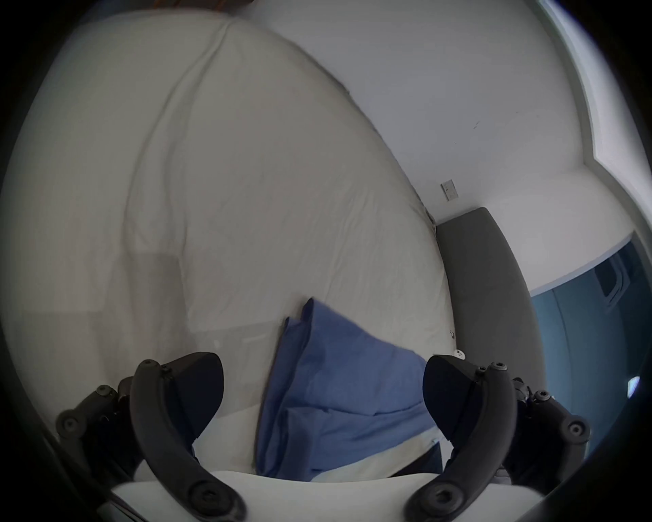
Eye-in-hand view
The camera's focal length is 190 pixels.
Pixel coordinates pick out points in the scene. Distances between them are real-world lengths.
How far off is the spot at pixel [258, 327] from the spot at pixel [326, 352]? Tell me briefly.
Best guess: 7.3 cm.
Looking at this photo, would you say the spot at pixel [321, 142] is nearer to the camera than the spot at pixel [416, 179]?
yes
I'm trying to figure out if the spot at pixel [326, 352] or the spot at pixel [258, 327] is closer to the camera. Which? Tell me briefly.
The spot at pixel [258, 327], it seems.
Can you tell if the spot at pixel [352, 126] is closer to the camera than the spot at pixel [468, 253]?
yes
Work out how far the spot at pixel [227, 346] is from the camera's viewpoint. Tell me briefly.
Looks like 10.9 cm.
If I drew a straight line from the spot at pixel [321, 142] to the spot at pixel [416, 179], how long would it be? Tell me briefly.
121.5 cm or so.
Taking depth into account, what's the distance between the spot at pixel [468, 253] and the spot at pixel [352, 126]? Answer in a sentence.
My estimate is 112.3 cm.
